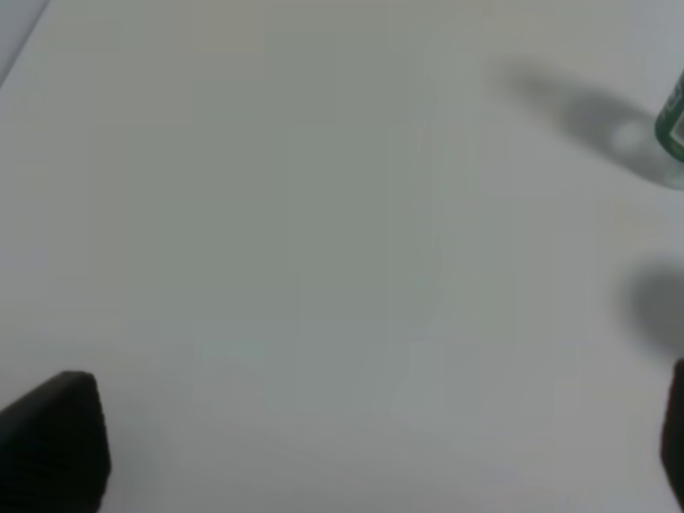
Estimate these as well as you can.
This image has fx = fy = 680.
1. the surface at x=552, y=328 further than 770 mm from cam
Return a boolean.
False
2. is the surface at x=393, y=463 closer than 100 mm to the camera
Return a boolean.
False
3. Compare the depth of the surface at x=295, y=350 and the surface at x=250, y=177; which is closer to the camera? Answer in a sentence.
Of the surface at x=295, y=350 and the surface at x=250, y=177, the one in front from the camera's view is the surface at x=295, y=350.
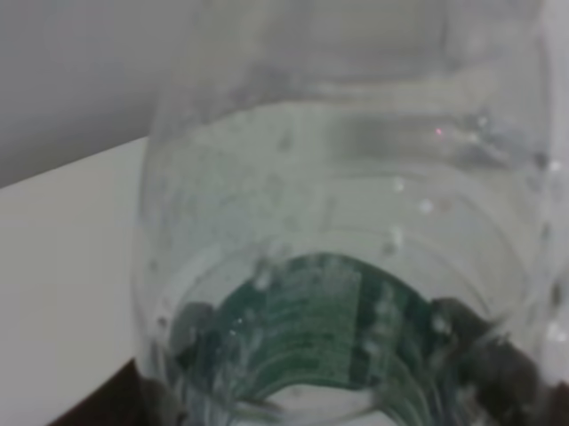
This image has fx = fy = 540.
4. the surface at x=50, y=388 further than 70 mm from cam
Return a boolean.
True
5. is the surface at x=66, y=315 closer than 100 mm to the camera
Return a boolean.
False
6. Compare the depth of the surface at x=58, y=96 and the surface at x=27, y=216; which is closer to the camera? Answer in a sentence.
Of the surface at x=58, y=96 and the surface at x=27, y=216, the one in front from the camera's view is the surface at x=27, y=216.
